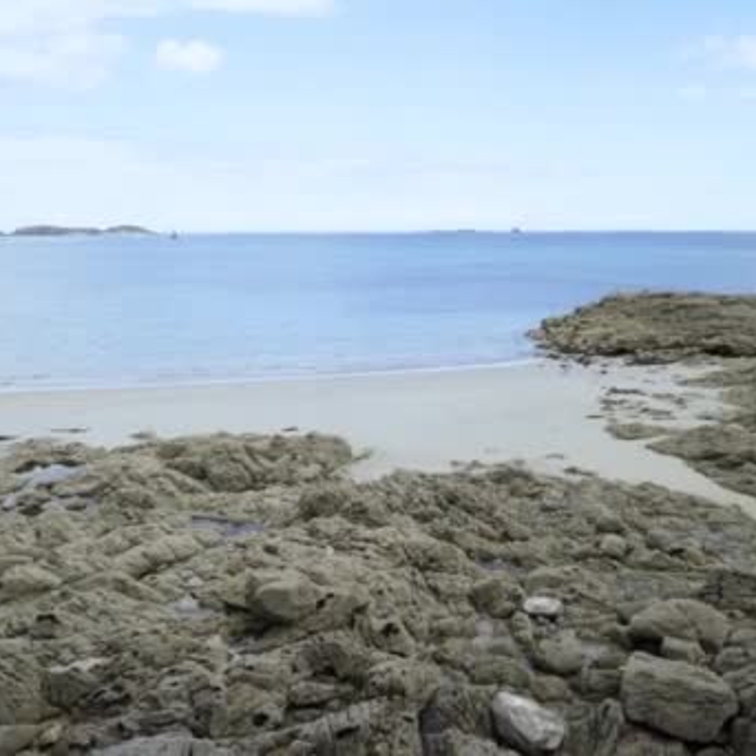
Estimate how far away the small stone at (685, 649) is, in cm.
438.7
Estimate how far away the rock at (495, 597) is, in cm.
525.4
